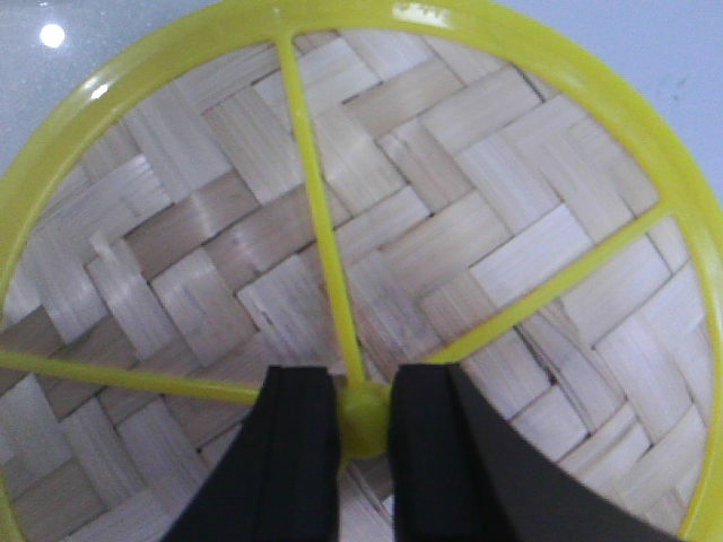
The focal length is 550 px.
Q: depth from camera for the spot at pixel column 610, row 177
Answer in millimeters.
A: 146
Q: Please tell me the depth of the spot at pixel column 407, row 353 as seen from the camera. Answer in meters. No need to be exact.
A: 0.13
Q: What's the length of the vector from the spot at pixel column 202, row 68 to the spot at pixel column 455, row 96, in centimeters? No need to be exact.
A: 7
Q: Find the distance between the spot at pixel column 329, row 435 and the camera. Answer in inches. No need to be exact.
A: 4
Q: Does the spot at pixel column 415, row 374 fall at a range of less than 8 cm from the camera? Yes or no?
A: no
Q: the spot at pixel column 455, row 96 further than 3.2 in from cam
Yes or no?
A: yes
